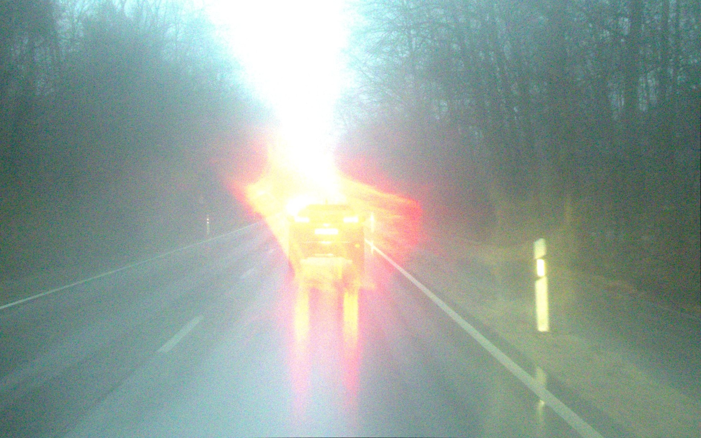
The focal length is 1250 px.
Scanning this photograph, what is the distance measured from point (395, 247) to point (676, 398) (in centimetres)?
1738

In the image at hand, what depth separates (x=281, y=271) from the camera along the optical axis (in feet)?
90.9

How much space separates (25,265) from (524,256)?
3272 cm

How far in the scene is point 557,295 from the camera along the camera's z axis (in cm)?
1444

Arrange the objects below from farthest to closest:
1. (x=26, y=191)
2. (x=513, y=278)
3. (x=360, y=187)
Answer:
(x=26, y=191) > (x=360, y=187) > (x=513, y=278)

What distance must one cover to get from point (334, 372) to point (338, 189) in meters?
4.02

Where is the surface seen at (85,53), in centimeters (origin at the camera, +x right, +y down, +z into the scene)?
(-915, -558, 4350)

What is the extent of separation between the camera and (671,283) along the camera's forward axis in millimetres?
29614

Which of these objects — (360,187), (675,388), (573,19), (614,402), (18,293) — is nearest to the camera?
(614,402)

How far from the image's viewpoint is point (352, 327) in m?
27.5

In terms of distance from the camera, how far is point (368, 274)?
27.7m

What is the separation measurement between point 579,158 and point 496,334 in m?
25.4

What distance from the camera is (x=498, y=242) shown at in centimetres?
1455

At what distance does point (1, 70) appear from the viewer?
144ft

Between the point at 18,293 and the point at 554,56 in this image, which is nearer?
the point at 18,293

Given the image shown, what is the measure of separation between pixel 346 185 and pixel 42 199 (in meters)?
19.9

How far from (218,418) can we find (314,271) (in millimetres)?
18805

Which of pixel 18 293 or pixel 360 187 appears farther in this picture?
pixel 360 187

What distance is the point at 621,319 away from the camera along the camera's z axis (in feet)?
46.8

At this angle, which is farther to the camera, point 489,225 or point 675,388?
point 489,225

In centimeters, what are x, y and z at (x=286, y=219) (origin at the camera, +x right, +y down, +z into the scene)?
(-136, 12, 2754)

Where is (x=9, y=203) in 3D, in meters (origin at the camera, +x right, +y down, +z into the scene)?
(-11.97, -0.39, 44.18)

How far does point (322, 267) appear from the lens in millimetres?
27714
